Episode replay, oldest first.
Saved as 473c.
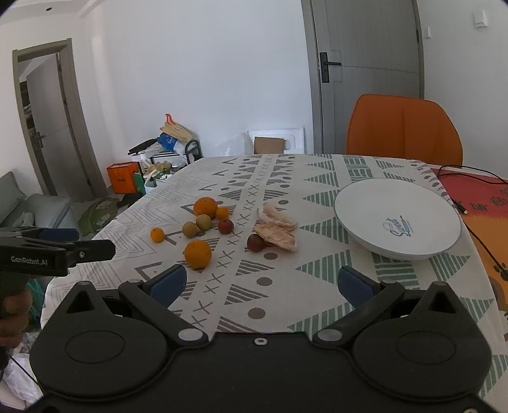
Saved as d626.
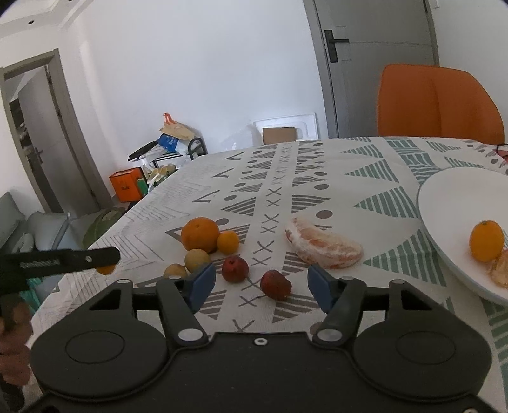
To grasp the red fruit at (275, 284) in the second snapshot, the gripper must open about 2.7 cm.
